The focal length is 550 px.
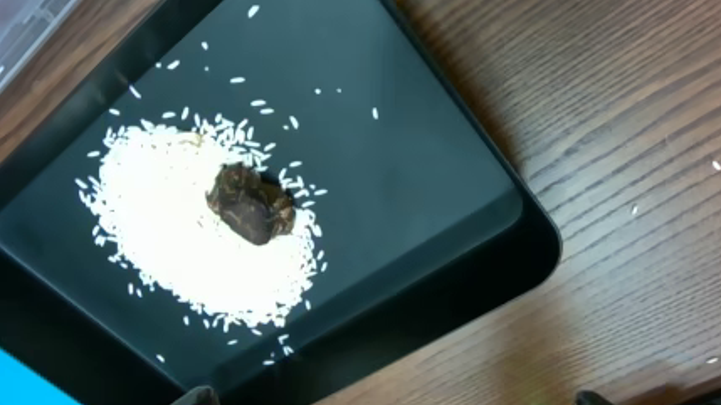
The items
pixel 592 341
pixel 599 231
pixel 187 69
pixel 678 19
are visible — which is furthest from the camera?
pixel 592 341

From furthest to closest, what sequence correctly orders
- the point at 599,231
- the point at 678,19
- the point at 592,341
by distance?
the point at 592,341 > the point at 599,231 > the point at 678,19

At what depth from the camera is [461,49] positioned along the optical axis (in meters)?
0.236

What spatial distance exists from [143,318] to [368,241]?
148 mm

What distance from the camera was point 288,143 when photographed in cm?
26.4

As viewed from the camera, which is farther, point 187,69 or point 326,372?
point 326,372

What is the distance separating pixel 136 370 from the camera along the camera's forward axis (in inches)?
13.45

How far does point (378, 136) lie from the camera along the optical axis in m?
0.258

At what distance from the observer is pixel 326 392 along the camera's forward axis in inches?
11.91

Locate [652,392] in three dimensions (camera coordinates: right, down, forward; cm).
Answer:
(18.2, 11.8, 32.4)

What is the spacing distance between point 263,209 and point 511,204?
12.2 cm

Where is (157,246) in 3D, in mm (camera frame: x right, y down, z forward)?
(-110, 24, 301)

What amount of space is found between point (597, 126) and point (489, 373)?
6.53 inches

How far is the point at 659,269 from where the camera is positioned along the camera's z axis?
28.0cm

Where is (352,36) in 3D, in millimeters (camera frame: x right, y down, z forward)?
(-3, -71, 237)

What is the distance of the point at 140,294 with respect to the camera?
0.320 meters

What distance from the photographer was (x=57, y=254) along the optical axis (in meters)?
0.312

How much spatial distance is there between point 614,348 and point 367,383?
0.152 metres

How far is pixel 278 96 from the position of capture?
253 mm

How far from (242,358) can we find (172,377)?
5.2cm

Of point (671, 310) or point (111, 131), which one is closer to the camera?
point (111, 131)

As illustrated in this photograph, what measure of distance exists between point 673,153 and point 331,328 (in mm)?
203

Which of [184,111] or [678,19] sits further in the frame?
[184,111]
